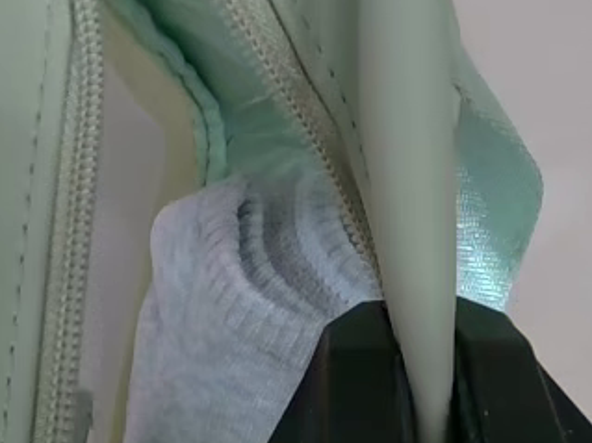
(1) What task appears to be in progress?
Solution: The gripper appears to be handling the bag by its strap.
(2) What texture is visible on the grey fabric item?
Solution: A ribbed knit texture.
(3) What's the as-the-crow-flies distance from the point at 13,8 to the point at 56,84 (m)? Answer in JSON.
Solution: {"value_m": 0.013}
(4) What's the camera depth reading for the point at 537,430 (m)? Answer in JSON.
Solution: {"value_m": 0.062}
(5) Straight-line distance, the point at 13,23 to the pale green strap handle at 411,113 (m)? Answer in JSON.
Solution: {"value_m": 0.062}
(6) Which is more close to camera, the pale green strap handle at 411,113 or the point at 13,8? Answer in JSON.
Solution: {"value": "pale green strap handle at 411,113"}
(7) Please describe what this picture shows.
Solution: The picture shows a close view of an open, pale green zippered bag with a light grey ribbed fabric item inside, a pale green strap crossing in front, and black gripper fingers at the bottom edge.
